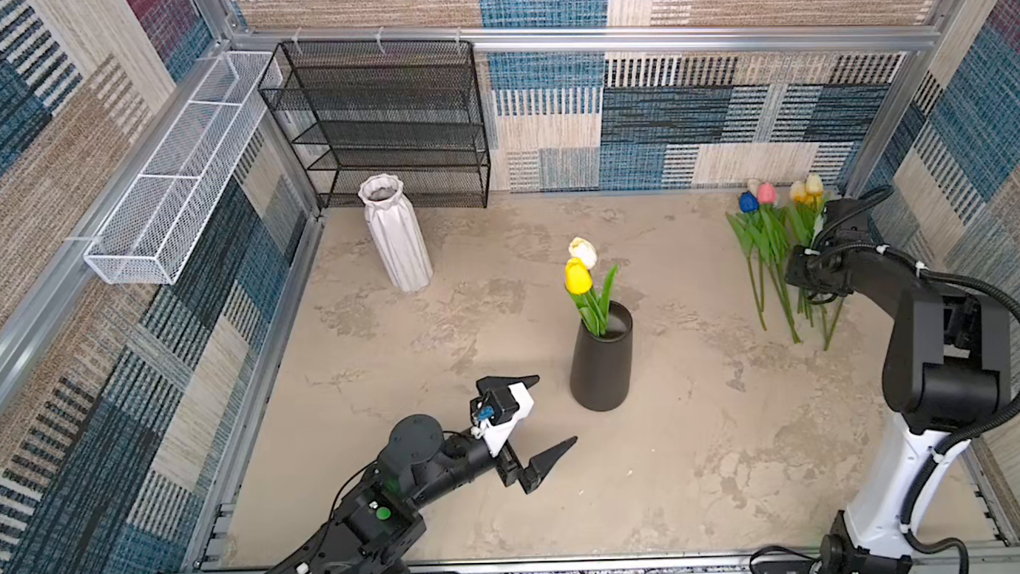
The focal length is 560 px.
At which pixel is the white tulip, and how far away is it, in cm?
(599, 308), 78.2 cm
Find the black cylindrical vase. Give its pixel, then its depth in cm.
(599, 372), 91.3 cm
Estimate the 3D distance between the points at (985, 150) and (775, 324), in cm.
43.0
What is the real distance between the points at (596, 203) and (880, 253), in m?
0.623
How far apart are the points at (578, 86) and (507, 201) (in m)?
0.300
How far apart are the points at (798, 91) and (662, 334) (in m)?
0.554
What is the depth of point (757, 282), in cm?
108.5
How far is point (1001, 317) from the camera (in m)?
0.549
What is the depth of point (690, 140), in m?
1.192
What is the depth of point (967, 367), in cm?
54.8
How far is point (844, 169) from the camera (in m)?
1.259
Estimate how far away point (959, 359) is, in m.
0.558
